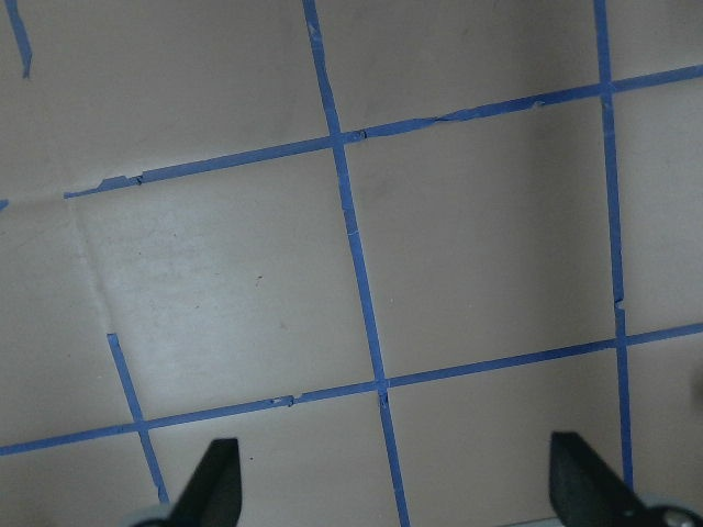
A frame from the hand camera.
Could you estimate how far the spot at (326, 333) is from the camera in cm? Format: JSON

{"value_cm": 49.3}

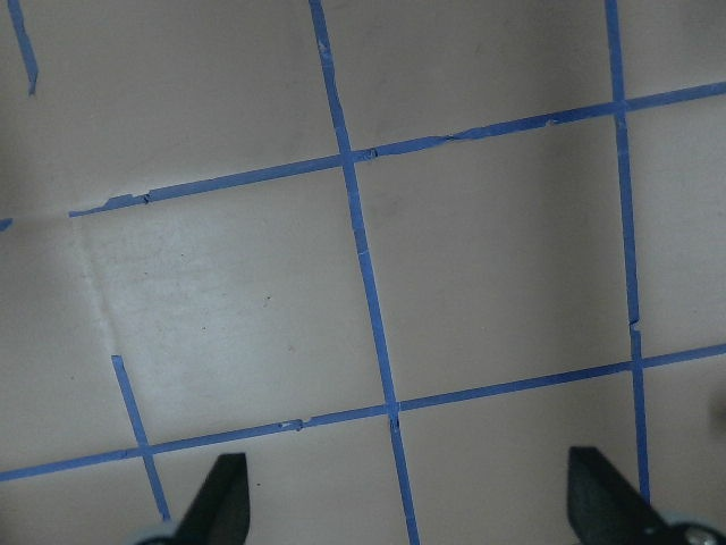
Could you estimate how far the spot at (126, 133) is from the camera in cm? Format: JSON

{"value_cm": 44.9}

